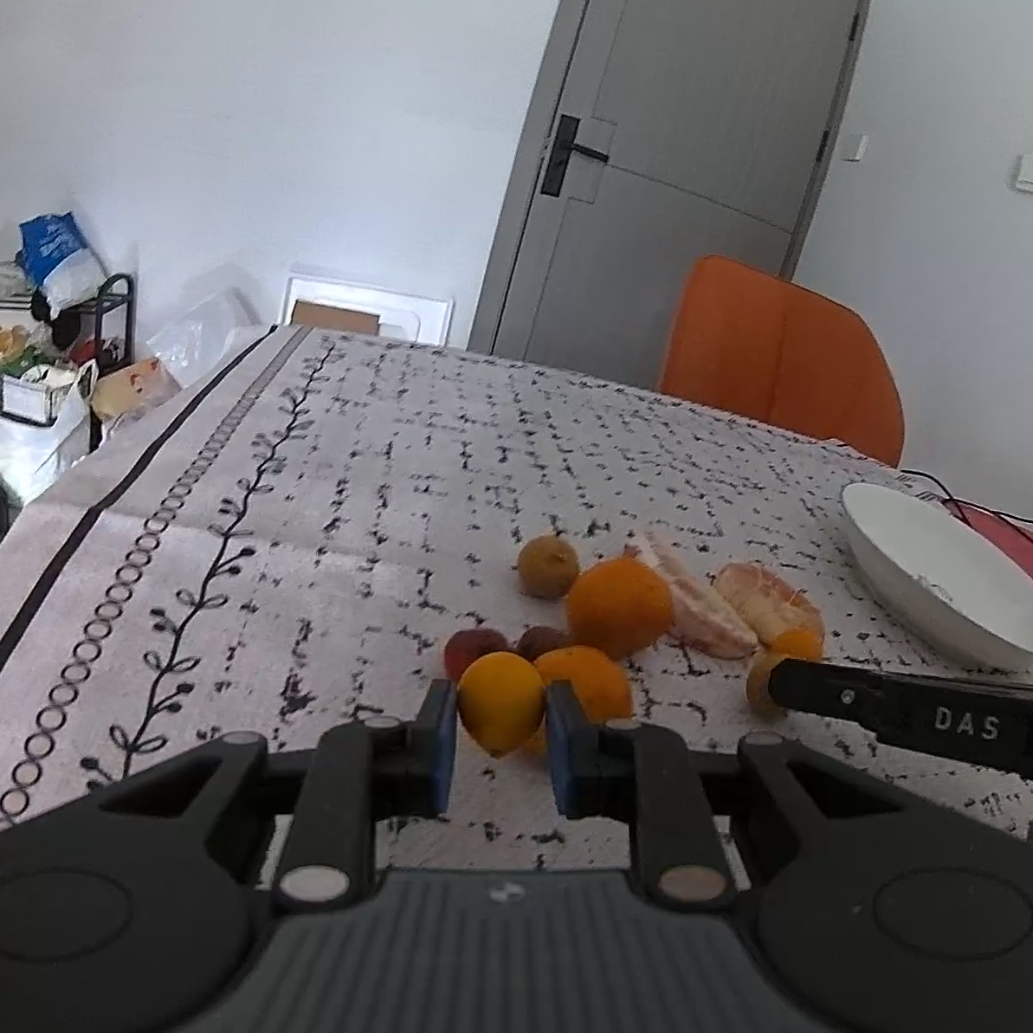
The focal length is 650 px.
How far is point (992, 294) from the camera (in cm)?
95.6
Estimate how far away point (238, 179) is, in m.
1.435
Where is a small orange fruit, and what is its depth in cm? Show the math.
Pixel: (619, 607)
Edge pixels: (597, 565), (640, 651)
Span in the image = √((640 − 597)² + (651 − 565)²) = 96 px
True span ≈ 3.8 cm
Distance = focal length × true span ÷ span in the image = 650 × 3.8 ÷ 96 = 25.7 cm
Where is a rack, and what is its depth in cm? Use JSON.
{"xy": [119, 290], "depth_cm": 151.4}
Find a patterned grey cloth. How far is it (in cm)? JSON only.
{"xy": [267, 560], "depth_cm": 25.2}
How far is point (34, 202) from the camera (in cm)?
133.2
